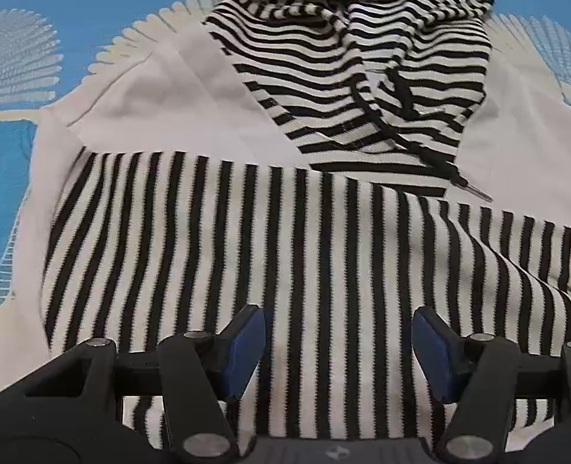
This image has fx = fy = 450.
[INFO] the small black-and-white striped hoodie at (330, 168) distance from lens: 290 millimetres
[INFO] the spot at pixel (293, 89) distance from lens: 310 millimetres
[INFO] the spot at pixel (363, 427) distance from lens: 214 millimetres
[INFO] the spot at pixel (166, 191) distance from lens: 268 millimetres
